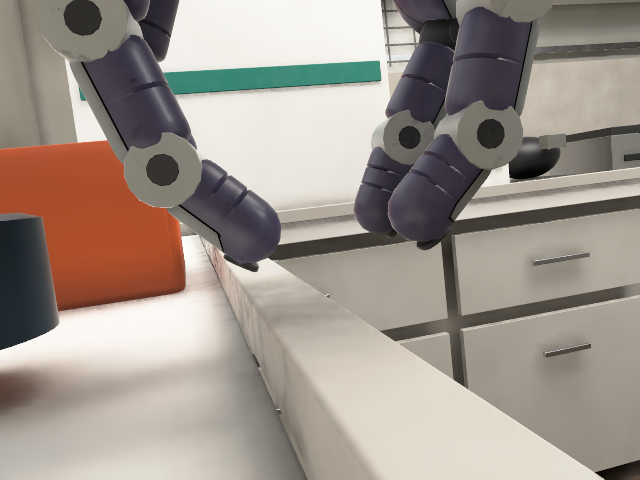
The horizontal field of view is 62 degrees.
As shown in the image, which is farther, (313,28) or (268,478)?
(313,28)

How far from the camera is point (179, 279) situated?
17.40 inches

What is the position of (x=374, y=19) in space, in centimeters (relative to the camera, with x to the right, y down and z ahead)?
(13.4, -54.3, 131.2)

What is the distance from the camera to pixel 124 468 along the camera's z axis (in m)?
0.154

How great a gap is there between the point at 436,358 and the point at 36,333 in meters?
1.302

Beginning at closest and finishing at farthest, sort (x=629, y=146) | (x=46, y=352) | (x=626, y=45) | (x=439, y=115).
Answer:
(x=439, y=115)
(x=46, y=352)
(x=629, y=146)
(x=626, y=45)

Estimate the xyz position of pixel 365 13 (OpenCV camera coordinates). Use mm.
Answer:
(112, -555, 1305)

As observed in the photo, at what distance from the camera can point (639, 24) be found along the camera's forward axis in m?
2.707

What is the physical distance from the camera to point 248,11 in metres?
1.237

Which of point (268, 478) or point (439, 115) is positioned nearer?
point (268, 478)

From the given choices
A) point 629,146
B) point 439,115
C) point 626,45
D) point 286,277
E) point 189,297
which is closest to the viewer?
point 439,115

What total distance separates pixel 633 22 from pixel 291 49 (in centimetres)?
228.3

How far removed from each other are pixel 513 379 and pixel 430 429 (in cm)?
152.7

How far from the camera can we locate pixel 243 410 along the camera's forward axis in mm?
186

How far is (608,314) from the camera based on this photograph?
154.8cm

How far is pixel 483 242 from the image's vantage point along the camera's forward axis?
4.700 ft

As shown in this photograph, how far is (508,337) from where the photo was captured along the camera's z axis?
147.1cm

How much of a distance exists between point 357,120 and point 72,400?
117.6cm

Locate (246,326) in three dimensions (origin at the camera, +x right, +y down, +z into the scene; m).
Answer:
(-0.037, 0.043, 0.267)

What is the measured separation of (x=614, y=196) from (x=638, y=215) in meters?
0.125

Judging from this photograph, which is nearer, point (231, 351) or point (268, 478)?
point (268, 478)

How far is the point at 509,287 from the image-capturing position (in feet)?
4.795

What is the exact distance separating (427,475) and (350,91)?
129.5 centimetres
